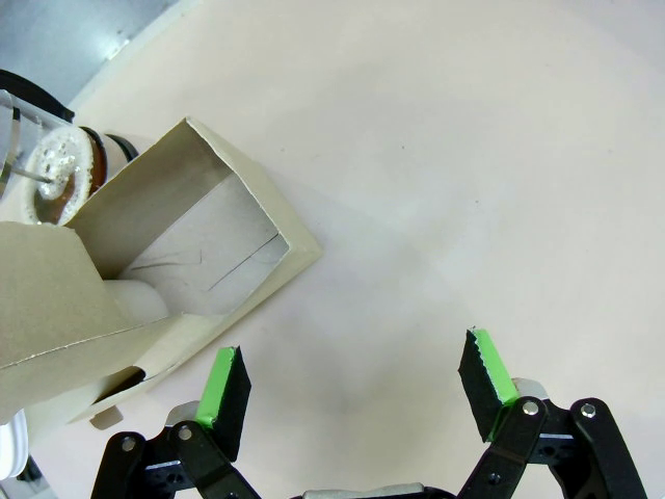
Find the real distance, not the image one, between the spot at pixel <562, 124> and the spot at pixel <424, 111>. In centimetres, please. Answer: 10.3
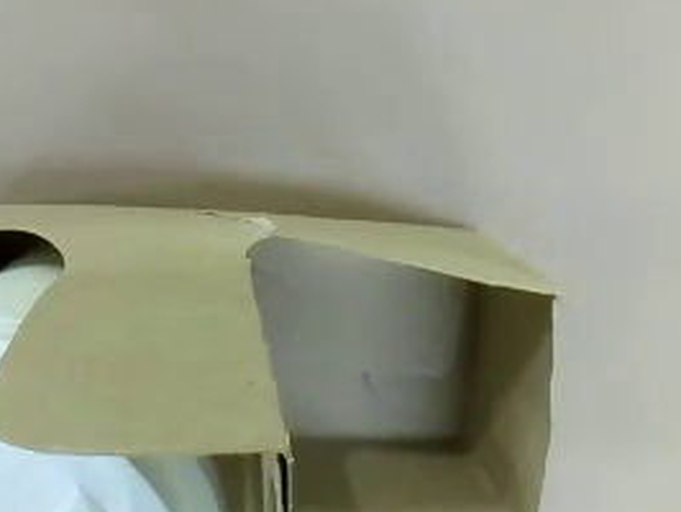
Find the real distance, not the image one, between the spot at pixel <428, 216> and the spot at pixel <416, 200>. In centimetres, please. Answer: 0.7
